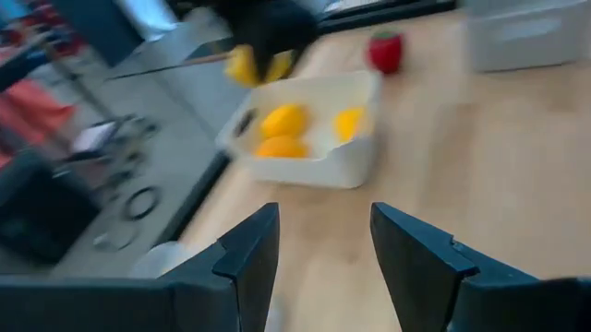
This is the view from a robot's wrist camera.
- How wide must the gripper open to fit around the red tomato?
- ~5.3cm
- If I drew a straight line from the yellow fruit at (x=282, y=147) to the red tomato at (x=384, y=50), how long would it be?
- ~23.4cm
